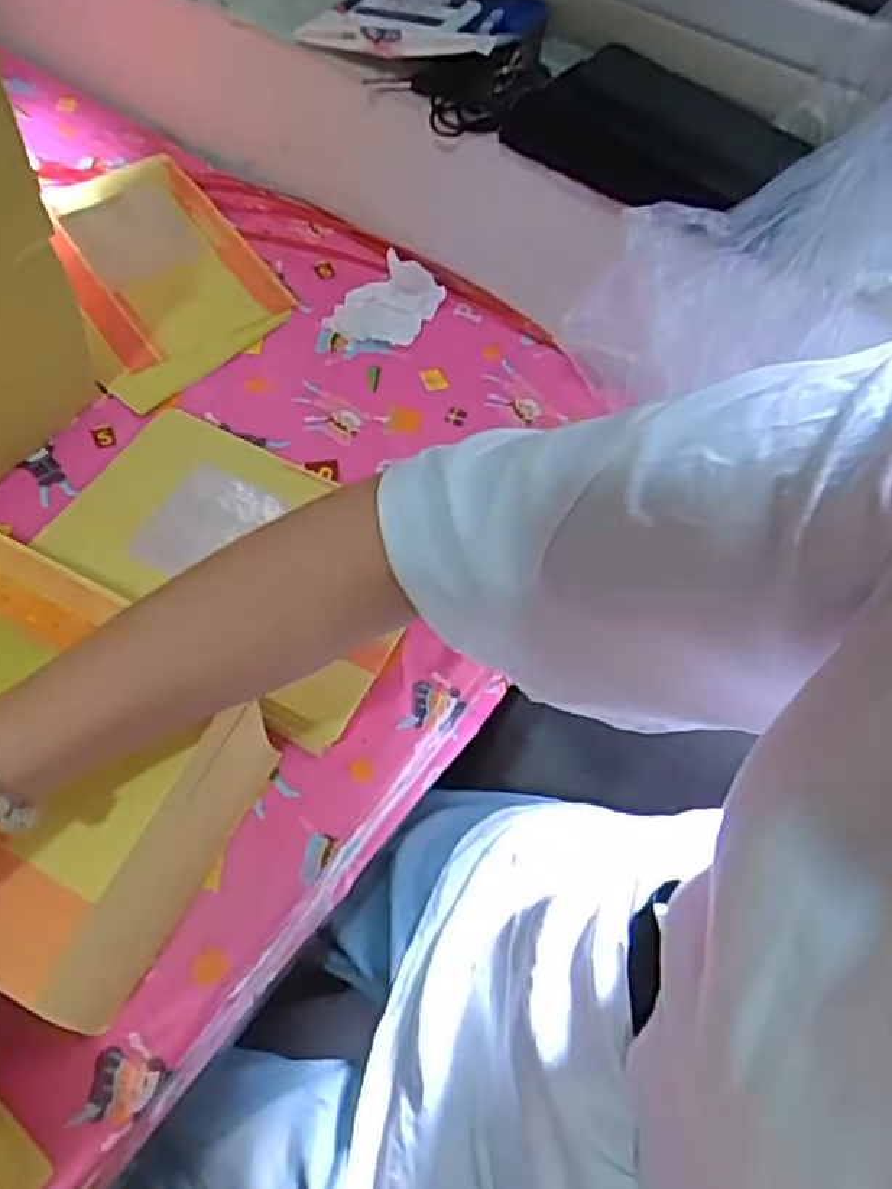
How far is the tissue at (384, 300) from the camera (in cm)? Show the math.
Opposite edges: (419, 263), (351, 344)
Physical size ≈ 8.6 cm
Size in the image = √((419 − 351)² + (344 − 263)²) = 106 px
Focal length ≈ 870 px
Depth = focal length × physical size ÷ size in the image = 870 × 8.6 ÷ 106 = 70.6 cm
